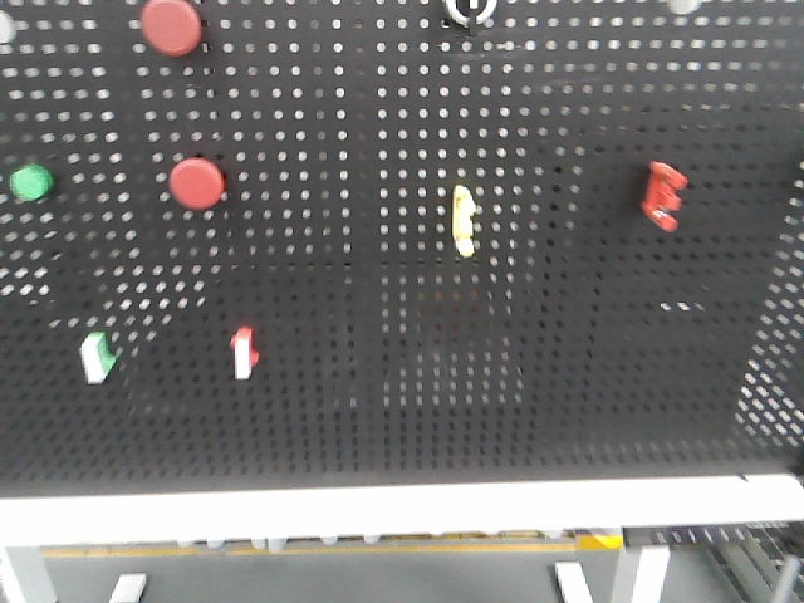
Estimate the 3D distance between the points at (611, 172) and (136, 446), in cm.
51.6
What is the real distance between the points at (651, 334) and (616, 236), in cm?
11.0
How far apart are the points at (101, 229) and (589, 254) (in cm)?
41.7
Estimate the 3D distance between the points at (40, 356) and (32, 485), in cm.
16.6
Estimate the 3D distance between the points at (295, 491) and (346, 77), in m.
0.414
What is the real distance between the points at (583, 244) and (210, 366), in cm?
35.5
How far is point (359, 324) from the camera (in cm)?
56.5
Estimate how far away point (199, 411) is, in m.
0.600
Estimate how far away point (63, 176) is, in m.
0.487
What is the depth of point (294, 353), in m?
0.572
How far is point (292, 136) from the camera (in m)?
0.484
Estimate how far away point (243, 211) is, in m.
0.506
